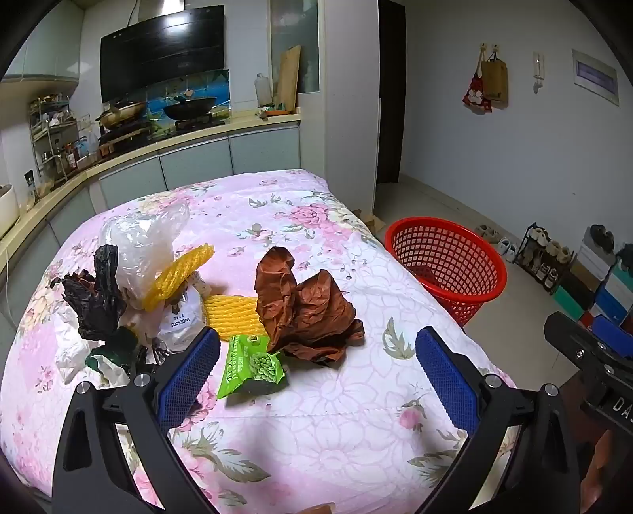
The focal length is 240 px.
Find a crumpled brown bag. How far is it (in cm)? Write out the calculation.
Pixel: (309, 308)
Opposite edges: (266, 332), (336, 283)
Apparent size = sqrt((336 - 266)**2 + (332 - 283)**2) = 85 px
Physical size ~ 5.9 cm
Depth = focal length * physical size / apparent size = 240 * 5.9 / 85 = 16.7 cm
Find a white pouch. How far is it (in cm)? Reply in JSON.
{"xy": [182, 316], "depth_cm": 18.4}
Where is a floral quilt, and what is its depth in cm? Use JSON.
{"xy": [301, 427], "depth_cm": 14.1}
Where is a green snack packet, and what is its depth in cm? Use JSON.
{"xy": [253, 366], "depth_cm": 15.8}
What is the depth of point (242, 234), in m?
0.343
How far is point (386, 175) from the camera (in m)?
2.363
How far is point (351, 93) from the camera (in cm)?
90.4
